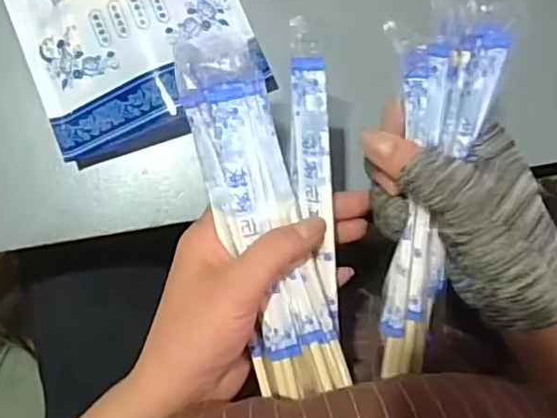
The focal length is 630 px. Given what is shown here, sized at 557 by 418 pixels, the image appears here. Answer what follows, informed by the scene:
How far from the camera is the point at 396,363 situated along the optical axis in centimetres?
35.4

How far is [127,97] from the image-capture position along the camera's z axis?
0.38 m

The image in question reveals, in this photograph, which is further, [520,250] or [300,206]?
[300,206]

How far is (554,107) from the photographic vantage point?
44.7cm

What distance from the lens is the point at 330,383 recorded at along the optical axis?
1.153 feet

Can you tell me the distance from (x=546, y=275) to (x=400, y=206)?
0.08 metres

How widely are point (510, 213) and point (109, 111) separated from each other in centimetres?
23.8

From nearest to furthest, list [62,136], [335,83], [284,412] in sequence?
[284,412] < [62,136] < [335,83]

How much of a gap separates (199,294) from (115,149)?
0.13 m

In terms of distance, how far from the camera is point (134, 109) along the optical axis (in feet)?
1.25

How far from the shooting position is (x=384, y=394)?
29.0cm

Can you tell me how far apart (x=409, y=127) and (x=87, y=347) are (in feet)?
1.06

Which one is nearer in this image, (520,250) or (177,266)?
(520,250)

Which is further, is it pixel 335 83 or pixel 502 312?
pixel 335 83

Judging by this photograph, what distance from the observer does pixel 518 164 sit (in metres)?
0.32

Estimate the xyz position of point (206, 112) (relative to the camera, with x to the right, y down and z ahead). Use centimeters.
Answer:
(-3.6, -4.7, 30.8)

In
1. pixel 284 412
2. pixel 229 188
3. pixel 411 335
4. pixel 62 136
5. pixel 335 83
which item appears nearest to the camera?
pixel 284 412

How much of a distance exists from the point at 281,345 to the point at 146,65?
184 mm

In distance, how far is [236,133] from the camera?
0.31 metres

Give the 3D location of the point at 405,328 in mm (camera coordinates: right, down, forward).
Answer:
(70, 66, 348)

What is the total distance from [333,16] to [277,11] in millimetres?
51

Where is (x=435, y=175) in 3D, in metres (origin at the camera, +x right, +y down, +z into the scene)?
(0.074, -0.016, 0.298)

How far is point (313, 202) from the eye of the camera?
1.100ft
